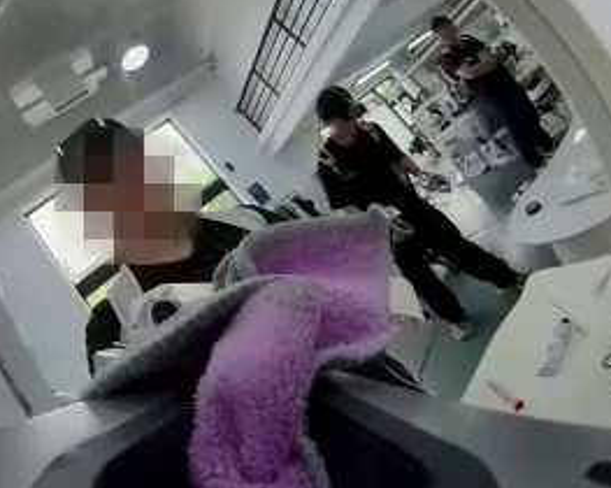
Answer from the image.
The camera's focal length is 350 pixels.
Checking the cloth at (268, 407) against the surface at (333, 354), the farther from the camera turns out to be the surface at (333, 354).
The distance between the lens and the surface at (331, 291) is eleven centimetres.
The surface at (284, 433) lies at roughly eight centimetres from the camera.
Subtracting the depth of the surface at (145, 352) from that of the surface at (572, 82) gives twenty centimetres.
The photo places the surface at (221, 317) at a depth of ten centimetres.
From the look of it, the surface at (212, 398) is eight centimetres from the camera.
